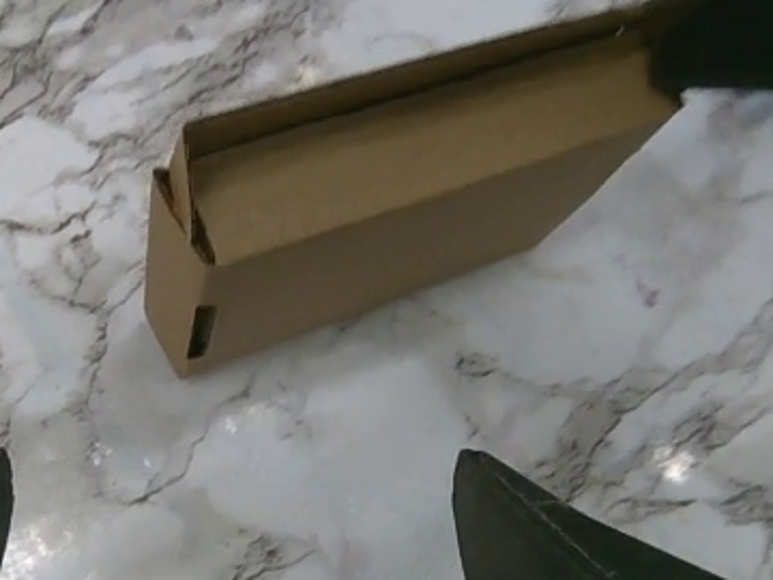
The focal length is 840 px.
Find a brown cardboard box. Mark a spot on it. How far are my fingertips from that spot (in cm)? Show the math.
Where the fingertips would meet: pixel (229, 473), depth ≈ 14.9 cm
Brown cardboard box: pixel (305, 207), depth ≈ 17.9 cm
Forward = object depth - fingertip depth = 17.9 - 14.9 = 3.0 cm
Right of the fingertips ≈ 1.5 cm
Down from the fingertips ≈ -5.3 cm
Straight-line distance = √(forward² + right² + down²) = √(3.0² + 1.5² + (-5.3)²) = 6.3 cm
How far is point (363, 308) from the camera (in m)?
0.262
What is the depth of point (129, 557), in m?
0.244
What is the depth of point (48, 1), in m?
0.290
